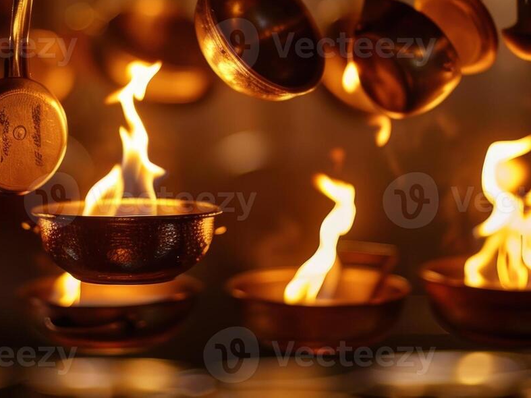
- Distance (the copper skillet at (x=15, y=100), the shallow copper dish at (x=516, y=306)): 54.5 cm.
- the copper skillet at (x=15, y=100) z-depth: 124.8 cm.
